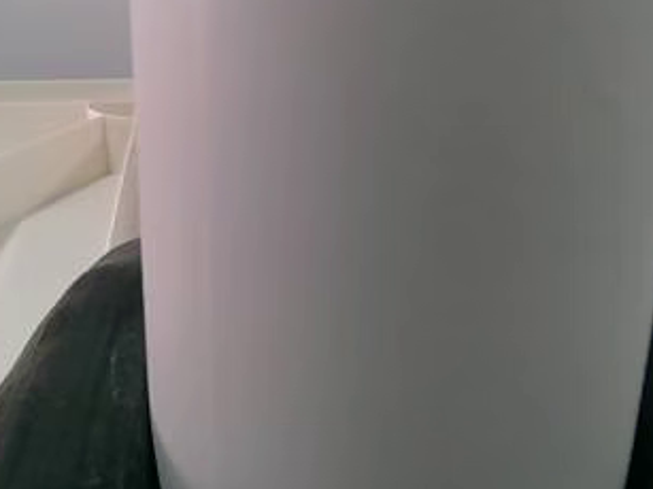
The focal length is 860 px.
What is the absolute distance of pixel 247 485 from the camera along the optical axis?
0.06 m

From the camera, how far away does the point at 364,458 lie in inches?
2.21

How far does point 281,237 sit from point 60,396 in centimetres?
2.0

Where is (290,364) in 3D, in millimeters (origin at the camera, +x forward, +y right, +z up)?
(55, -2, -8)

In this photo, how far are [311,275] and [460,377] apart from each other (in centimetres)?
1.1

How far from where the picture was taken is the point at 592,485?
6.1 cm

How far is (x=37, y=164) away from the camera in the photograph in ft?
1.40

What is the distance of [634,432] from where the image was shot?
0.207ft

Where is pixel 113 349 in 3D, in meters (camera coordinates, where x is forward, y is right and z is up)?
(0.064, -0.016, -0.008)

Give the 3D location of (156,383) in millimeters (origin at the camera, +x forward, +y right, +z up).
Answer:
(62, -12, -10)

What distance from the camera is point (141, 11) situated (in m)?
0.06

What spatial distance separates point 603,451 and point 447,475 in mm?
12

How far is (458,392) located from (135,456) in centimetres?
2.2

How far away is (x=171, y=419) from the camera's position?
61mm

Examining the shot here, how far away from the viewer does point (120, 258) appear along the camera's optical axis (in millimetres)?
73

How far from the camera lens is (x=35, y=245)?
1.303 ft

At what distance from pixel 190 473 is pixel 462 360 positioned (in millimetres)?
21
